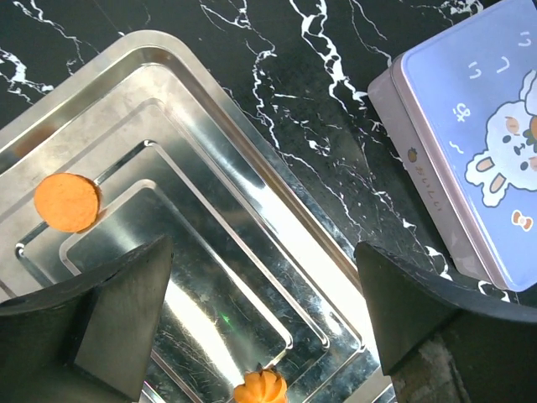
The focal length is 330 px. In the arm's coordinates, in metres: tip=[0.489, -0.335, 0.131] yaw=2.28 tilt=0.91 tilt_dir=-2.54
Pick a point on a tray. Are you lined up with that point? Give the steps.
Tray: pixel (263, 294)
Going straight down, the gripper lands at: (246, 234)
Gap right in the image: about 0.014 m
Gap up in the image: about -0.049 m
Image right, in the arm's axes = (cos(yaw), sin(yaw)) = (cos(2.28), sin(2.28)) = (-0.651, 0.759)
Image up, in the arm's axes = (-sin(yaw), cos(yaw)) = (-0.759, -0.651)
Move = gap right * image right + gap up * image up = 0.014 * (-0.651, 0.759) + (-0.049) * (-0.759, -0.651) = (0.028, 0.043) m
New position = tip + move = (0.489, -0.335) + (0.028, 0.043) = (0.517, -0.292) m
Length of the move = sqrt(0.028^2 + 0.043^2) = 0.051 m
Lined up (within 0.02 m)? 0.051 >= 0.02, so no
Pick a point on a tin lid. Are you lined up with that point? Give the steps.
Tin lid: pixel (471, 77)
Going straight down, the gripper lands at: (246, 234)
Gap right in the image: about 0.150 m
Gap up in the image: about 0.111 m
Image right, in the arm's axes = (cos(yaw), sin(yaw)) = (cos(2.28), sin(2.28)) = (-0.651, 0.759)
Image up, in the arm's axes = (-sin(yaw), cos(yaw)) = (-0.759, -0.651)
Move = gap right * image right + gap up * image up = 0.150 * (-0.651, 0.759) + 0.111 * (-0.759, -0.651) = (-0.182, 0.042) m
New position = tip + move = (0.489, -0.335) + (-0.182, 0.042) = (0.307, -0.293) m
Length of the move = sqrt((-0.182)^2 + 0.042^2) = 0.187 m
Lined up (within 0.02 m)? 0.187 >= 0.02, so no
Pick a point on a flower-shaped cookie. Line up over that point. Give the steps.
Flower-shaped cookie: pixel (265, 386)
Going straight down, the gripper lands at: (246, 234)
Gap right in the image: about 0.015 m
Gap up in the image: about -0.119 m
Image right, in the arm's axes = (cos(yaw), sin(yaw)) = (cos(2.28), sin(2.28)) = (-0.651, 0.759)
Image up, in the arm's axes = (-sin(yaw), cos(yaw)) = (-0.759, -0.651)
Move = gap right * image right + gap up * image up = 0.015 * (-0.651, 0.759) + (-0.119) * (-0.759, -0.651) = (0.081, 0.089) m
New position = tip + move = (0.489, -0.335) + (0.081, 0.089) = (0.570, -0.246) m
Length of the move = sqrt(0.081^2 + 0.089^2) = 0.120 m
Lined up already (within 0.02 m)? 0.120 >= 0.02, so no
